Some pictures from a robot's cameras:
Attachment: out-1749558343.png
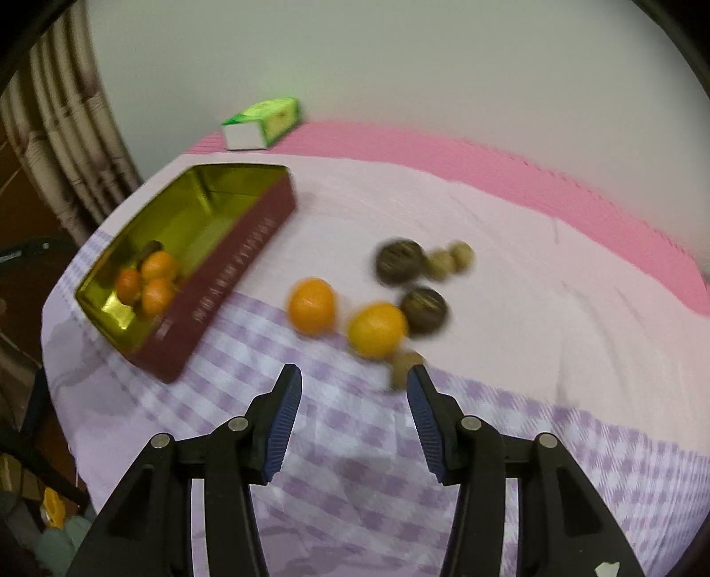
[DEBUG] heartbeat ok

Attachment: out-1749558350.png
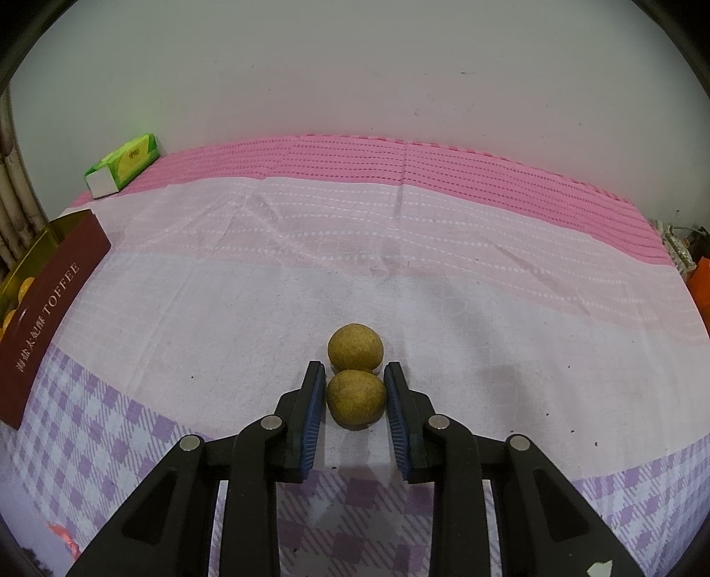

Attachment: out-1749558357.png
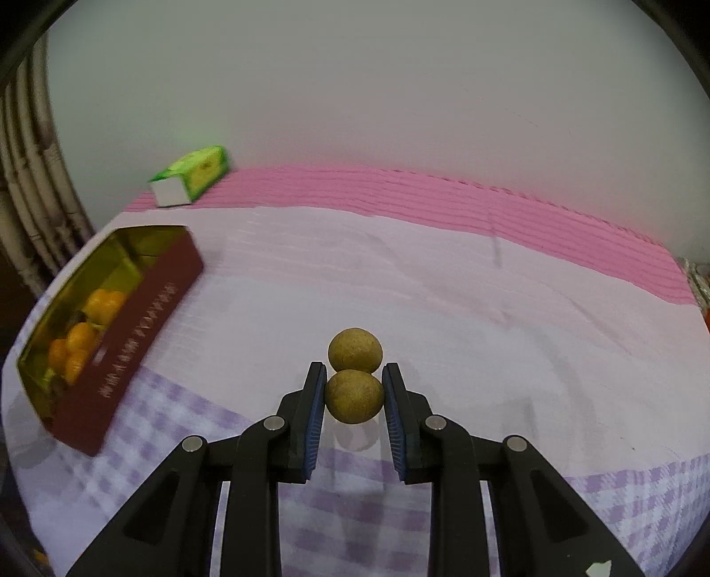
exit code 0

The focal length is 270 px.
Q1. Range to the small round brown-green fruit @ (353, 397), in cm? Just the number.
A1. 10.2

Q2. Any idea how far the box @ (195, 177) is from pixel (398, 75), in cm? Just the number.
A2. 36.4

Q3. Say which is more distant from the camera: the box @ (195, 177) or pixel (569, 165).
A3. box @ (195, 177)

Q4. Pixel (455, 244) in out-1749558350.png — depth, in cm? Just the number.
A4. 19.0

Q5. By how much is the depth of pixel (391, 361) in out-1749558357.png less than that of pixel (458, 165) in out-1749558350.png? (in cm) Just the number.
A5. 9.8

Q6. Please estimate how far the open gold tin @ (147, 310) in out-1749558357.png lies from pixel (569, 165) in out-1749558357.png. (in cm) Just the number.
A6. 57.3

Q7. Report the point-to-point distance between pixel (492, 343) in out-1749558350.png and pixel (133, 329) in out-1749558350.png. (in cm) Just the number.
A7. 22.7

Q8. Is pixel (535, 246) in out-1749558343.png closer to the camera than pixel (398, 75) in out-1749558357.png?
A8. yep

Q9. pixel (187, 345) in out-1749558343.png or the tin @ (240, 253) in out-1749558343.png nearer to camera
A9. pixel (187, 345) in out-1749558343.png

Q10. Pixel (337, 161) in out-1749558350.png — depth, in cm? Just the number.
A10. 28.4

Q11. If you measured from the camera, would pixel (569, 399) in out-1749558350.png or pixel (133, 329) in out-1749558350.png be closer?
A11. pixel (569, 399) in out-1749558350.png

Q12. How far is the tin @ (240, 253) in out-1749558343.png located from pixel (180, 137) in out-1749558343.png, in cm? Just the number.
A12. 72.5

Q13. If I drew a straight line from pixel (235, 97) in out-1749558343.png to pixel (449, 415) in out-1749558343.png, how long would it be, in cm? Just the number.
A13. 68.3

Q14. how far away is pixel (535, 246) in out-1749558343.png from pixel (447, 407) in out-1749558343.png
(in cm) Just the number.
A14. 24.6

